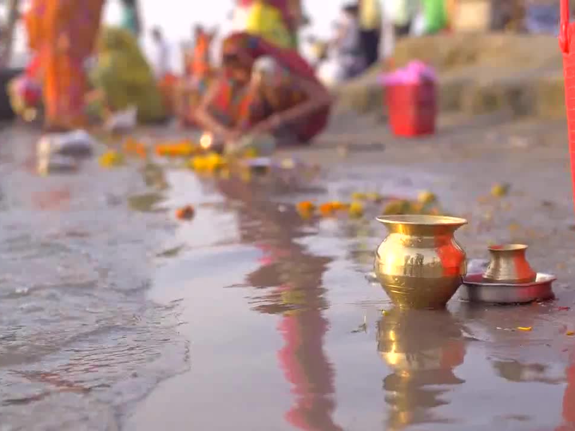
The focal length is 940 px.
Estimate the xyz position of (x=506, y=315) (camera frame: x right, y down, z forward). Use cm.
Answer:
(59, 27, 253)

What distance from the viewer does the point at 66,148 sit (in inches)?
375

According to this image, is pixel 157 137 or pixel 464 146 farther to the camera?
pixel 157 137

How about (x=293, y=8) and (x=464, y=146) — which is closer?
(x=464, y=146)

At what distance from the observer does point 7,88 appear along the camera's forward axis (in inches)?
711

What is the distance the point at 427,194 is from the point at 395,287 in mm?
2474

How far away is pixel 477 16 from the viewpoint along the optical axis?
15.1m

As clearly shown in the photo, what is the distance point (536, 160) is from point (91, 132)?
7327 millimetres

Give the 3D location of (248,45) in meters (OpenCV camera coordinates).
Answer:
(-0.37, -1.61, 8.94)

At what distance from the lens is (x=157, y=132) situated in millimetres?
13783

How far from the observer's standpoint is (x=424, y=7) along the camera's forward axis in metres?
16.7

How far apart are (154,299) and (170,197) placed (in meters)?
2.87

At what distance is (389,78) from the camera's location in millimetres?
10884

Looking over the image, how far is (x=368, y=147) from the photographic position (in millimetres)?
9264

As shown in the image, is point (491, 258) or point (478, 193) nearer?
point (491, 258)

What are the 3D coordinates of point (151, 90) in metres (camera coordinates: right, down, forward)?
(-2.26, -2.09, 15.69)

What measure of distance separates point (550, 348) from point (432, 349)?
0.90 ft

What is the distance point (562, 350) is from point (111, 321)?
46.8 inches

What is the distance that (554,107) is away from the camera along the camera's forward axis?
9.68m

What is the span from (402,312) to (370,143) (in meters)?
7.24

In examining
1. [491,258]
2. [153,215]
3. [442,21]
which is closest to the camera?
[491,258]

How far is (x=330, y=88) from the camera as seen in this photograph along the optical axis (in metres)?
15.8

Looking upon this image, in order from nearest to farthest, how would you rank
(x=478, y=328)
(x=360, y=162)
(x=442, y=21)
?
(x=478, y=328) → (x=360, y=162) → (x=442, y=21)
